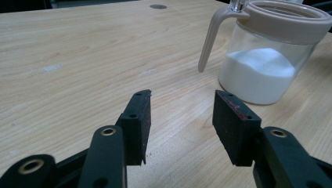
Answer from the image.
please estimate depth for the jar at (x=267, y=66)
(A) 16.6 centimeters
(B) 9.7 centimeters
(A)
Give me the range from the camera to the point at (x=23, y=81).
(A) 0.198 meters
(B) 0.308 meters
(A)
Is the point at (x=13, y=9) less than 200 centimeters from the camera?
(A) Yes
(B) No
(A)
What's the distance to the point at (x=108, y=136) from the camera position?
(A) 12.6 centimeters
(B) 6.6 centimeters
(B)
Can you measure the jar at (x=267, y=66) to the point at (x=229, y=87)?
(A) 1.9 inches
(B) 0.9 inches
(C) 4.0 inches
(A)
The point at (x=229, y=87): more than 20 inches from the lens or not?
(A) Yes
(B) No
(B)
